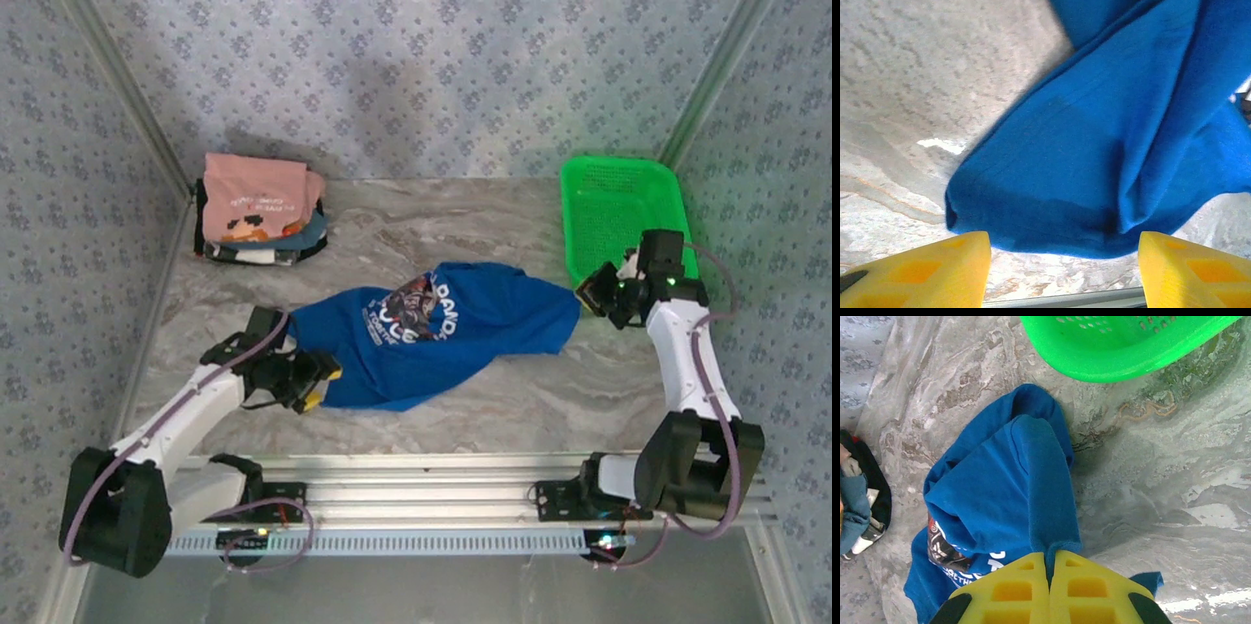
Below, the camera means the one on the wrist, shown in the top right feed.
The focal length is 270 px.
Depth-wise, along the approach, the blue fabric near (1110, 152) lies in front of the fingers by 0.080m.
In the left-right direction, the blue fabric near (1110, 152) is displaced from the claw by 0.029m right.
